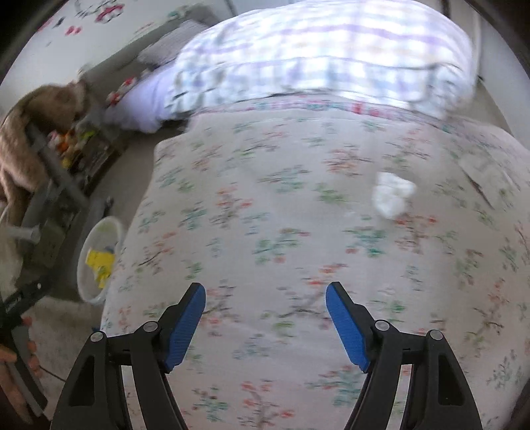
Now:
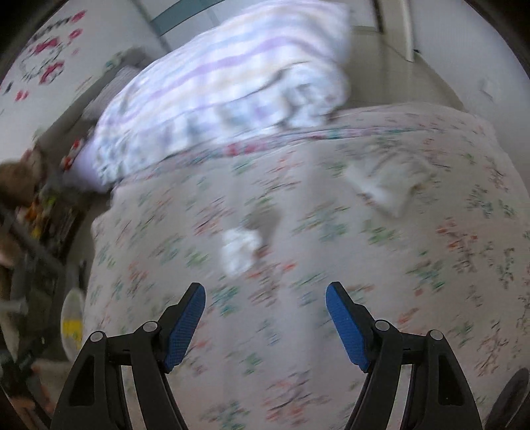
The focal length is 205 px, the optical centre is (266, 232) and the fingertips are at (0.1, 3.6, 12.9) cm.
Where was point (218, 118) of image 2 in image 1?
[364, 75]
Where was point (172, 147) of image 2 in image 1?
[299, 83]
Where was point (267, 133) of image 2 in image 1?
[395, 105]
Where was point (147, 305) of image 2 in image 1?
[249, 238]
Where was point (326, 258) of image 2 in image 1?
[458, 222]
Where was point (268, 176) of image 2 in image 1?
[399, 141]
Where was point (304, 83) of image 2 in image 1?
[450, 80]
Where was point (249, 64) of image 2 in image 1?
[407, 44]
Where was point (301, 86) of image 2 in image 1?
[447, 81]
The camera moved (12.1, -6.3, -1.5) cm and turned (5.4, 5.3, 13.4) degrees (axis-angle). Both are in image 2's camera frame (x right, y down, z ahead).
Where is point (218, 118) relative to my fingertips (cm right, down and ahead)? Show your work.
In image 1: (364, 75)
Lens distortion: too large to triangulate
Depth by eye ≈ 22.9 cm
Right of the camera ≈ -6.2 cm
Down from the camera ≈ -14.7 cm
From the fingertips = (right, down, depth) − fingertips = (-6.2, -14.7, 22.9) − (0.1, 3.6, 12.9) = (-6.3, -18.3, 10.0) cm
Would closing now pinch that exact spot? no
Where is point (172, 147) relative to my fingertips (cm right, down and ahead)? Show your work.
In image 1: (299, 83)
Lens distortion: too large to triangulate
Depth by eye ≈ 26.4 cm
Right of the camera ≈ -14.1 cm
Down from the camera ≈ -12.8 cm
From the fingertips = (right, down, depth) − fingertips = (-14.1, -12.8, 26.4) − (0.1, 3.6, 12.9) = (-14.2, -16.4, 13.5) cm
Would closing now pinch that exact spot? no
